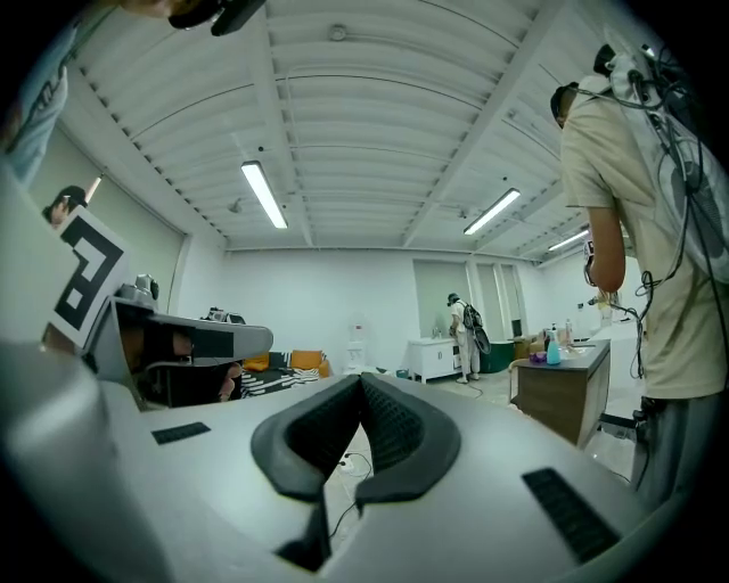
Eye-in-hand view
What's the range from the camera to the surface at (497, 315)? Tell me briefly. 3.73 meters.
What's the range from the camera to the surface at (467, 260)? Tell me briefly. 3.93 meters.
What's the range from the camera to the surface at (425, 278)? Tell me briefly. 3.68 meters.
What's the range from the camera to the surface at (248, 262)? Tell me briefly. 3.23 meters.
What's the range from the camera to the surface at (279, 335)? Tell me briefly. 2.97 meters.
